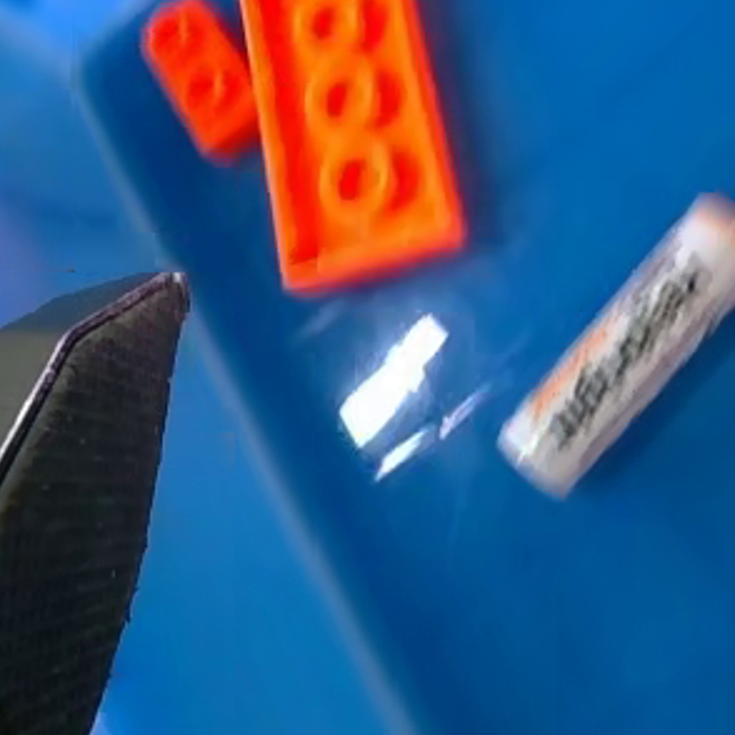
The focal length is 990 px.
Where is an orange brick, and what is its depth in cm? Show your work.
Position in the image: (353, 133)
Endpoints: (261, 117), (430, 81)
Apparent size = √((430 − 261)² + (117 − 81)²) = 173 px
Real size ≈ 3.1 cm
Distance from the camera = focal length × real size ÷ apparent size = 990 × 3.1 ÷ 173 = 17.7 cm
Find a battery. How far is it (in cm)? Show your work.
Position in the image: (703, 268)
Endpoints: (601, 314), (671, 374)
Apparent size = √((671 − 601)² + (374 − 314)²) = 92 px
Real size ≈ 1.3 cm
Distance from the camera = focal length × real size ÷ apparent size = 990 × 1.3 ÷ 92 = 14.0 cm
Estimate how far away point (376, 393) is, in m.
0.165
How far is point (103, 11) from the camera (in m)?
0.202
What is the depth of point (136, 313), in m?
0.088
